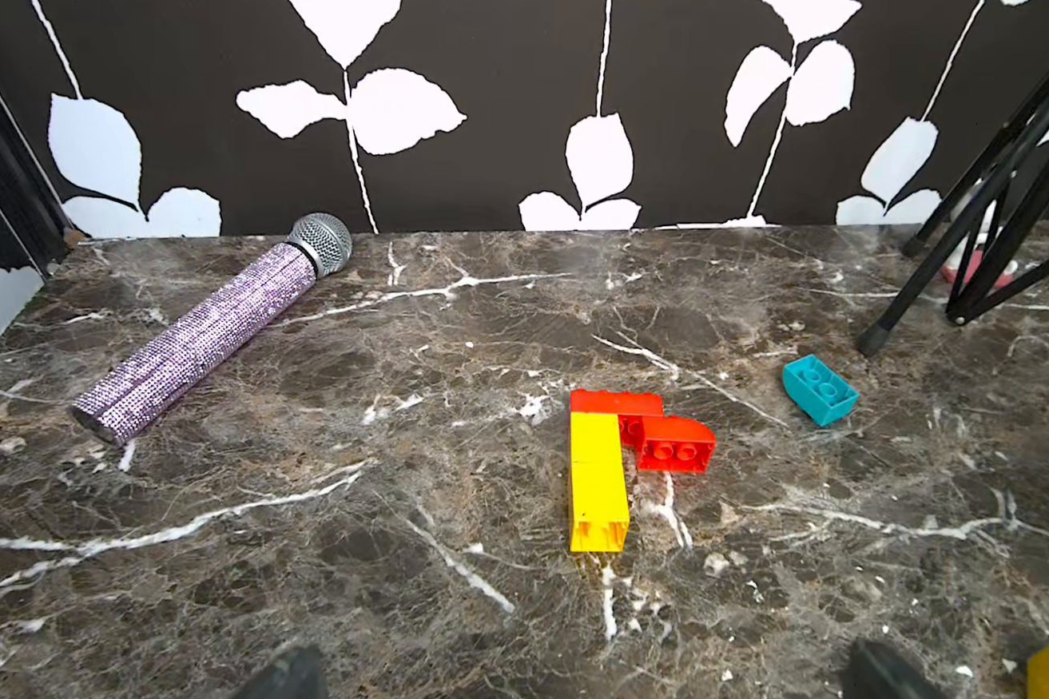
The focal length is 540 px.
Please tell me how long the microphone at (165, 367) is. 22.9 cm
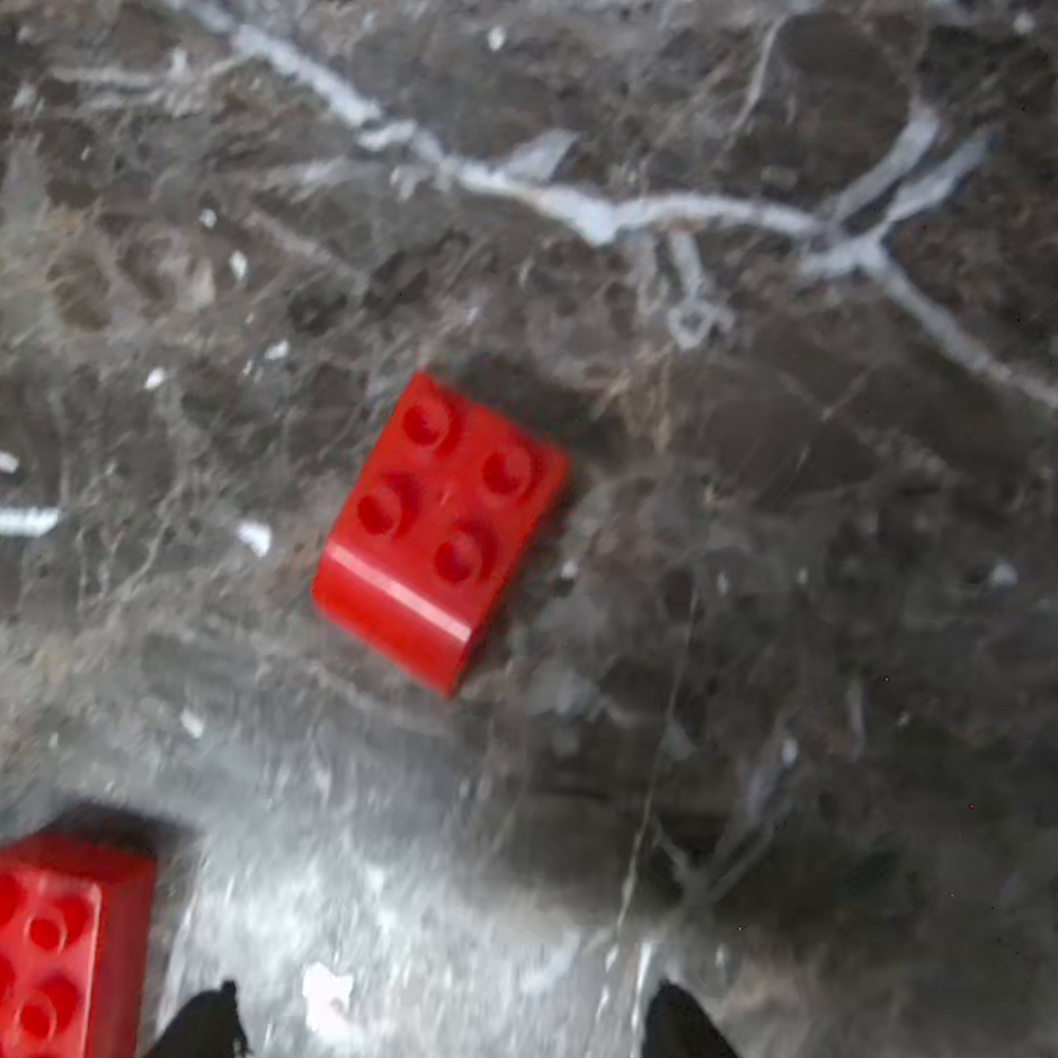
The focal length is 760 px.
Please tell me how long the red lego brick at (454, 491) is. 4.6 cm
